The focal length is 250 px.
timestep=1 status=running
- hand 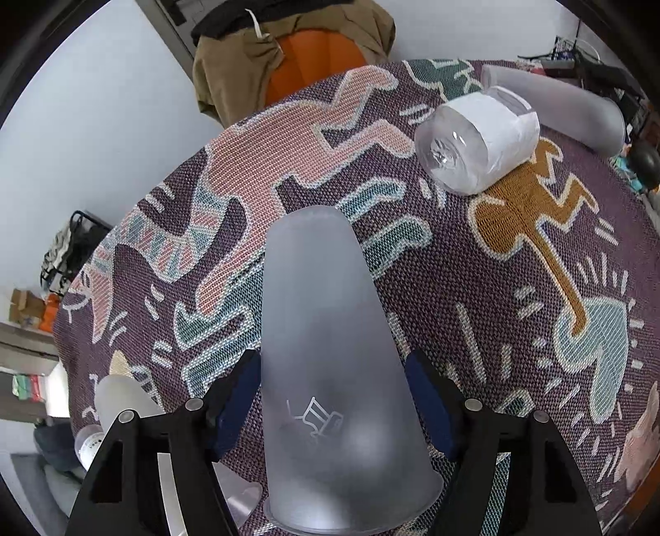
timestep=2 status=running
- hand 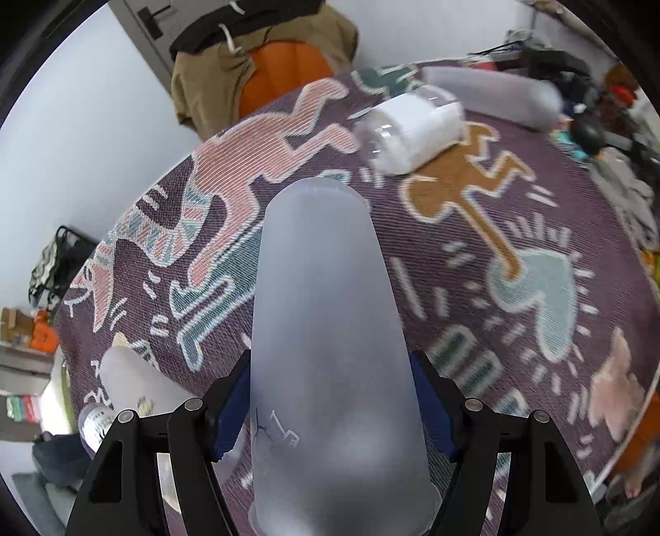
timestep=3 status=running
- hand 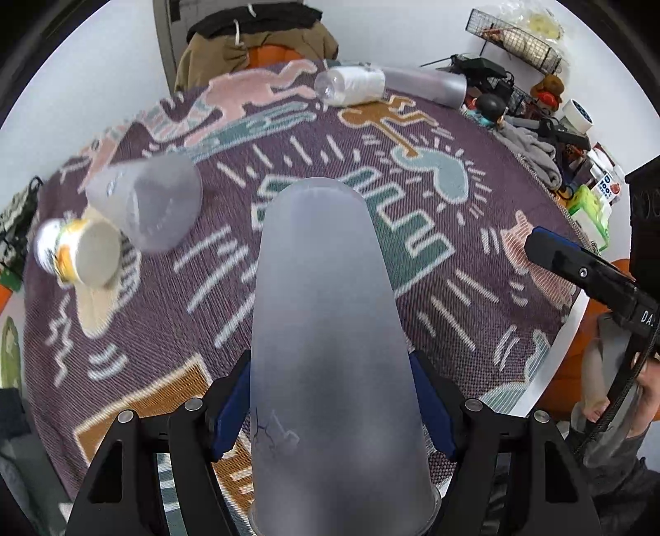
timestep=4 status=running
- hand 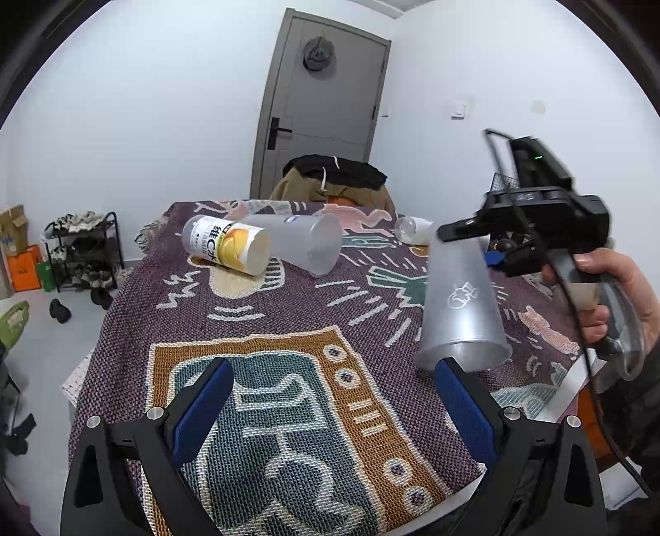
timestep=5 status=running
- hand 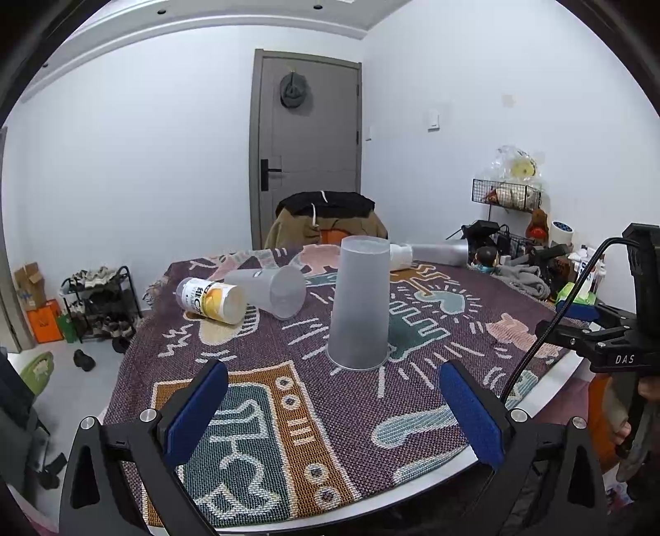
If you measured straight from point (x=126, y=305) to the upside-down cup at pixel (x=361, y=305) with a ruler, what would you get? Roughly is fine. 191 cm
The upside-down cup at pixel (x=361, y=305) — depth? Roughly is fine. 27 cm
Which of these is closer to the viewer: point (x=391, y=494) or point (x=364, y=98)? point (x=391, y=494)
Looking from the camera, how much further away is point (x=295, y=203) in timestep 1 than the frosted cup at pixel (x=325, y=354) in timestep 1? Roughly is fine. 10 cm
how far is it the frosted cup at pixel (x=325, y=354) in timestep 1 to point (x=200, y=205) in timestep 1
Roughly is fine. 19 cm
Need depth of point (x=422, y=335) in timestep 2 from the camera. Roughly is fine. 18 cm
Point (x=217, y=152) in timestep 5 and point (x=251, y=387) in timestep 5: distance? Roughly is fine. 174 cm
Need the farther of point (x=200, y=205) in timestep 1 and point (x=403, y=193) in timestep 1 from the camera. point (x=200, y=205) in timestep 1
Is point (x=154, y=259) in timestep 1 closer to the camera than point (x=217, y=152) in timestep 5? yes
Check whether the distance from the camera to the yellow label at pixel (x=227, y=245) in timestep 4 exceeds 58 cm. no
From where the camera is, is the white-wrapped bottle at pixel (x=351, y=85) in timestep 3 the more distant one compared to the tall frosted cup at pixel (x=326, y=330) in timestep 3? yes
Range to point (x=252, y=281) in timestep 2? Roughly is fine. 21 cm
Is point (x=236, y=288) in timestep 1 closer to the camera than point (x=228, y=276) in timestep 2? yes
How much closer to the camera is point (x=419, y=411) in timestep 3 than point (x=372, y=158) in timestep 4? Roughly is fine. 169 cm
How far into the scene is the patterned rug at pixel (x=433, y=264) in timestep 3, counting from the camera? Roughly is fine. 22 cm
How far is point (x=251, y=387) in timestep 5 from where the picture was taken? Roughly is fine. 26 cm
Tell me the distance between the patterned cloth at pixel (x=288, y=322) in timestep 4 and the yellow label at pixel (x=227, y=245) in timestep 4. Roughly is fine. 13 cm
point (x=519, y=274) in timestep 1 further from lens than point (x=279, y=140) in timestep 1 no
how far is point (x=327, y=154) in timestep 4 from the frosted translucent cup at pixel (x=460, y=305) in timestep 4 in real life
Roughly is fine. 182 cm
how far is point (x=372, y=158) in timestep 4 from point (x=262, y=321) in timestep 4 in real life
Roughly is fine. 190 cm
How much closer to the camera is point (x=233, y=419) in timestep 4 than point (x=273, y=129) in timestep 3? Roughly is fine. 14 cm
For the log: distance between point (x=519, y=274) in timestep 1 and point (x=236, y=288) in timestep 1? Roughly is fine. 21 cm
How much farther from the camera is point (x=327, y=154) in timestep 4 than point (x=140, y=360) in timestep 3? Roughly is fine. 154 cm
